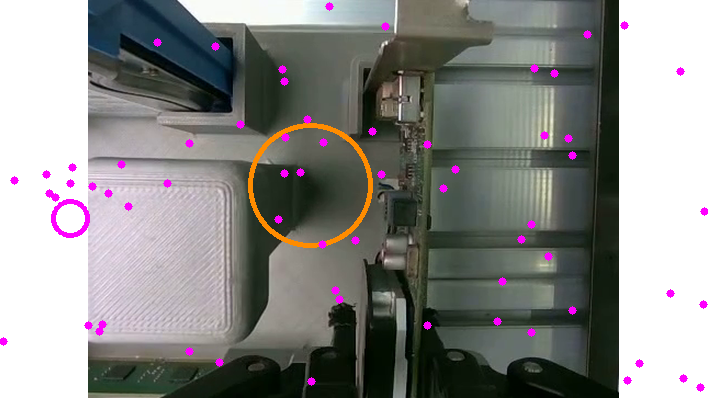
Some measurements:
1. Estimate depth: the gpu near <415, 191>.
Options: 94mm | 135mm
135mm
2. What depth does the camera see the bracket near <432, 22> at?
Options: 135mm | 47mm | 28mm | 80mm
80mm
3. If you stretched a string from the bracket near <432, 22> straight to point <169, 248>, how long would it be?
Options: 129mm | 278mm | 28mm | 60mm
60mm
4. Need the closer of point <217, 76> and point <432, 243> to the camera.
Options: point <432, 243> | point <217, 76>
point <217, 76>
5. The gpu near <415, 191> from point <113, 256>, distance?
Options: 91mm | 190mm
91mm
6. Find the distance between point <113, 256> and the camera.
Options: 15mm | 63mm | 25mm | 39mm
63mm
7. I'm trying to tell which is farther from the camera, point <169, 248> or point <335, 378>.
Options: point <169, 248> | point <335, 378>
point <335, 378>
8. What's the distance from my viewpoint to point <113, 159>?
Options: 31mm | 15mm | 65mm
65mm
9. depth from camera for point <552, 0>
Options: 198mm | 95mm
198mm
